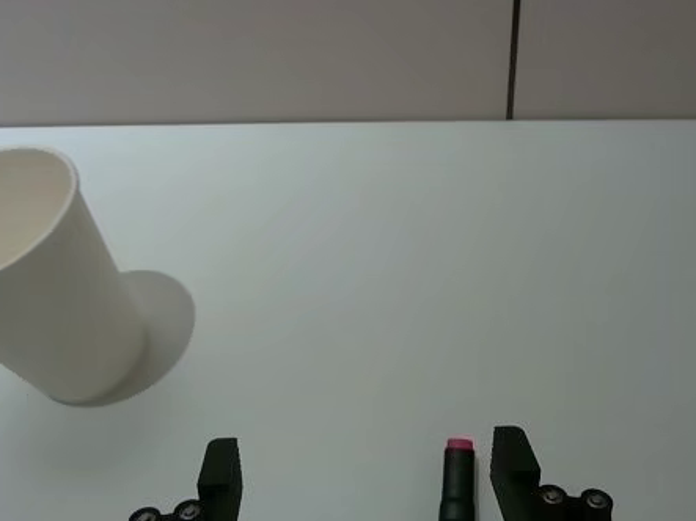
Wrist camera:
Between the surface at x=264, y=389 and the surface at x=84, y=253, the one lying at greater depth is the surface at x=264, y=389.
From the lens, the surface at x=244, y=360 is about 34 centimetres away.
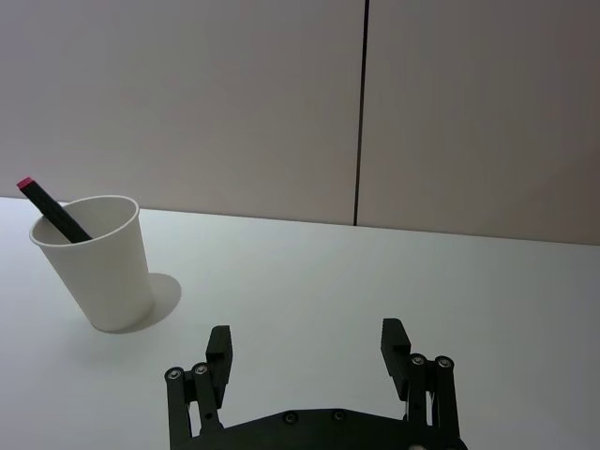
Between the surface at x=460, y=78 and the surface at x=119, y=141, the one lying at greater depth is the surface at x=119, y=141.
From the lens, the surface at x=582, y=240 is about 46 centimetres away.
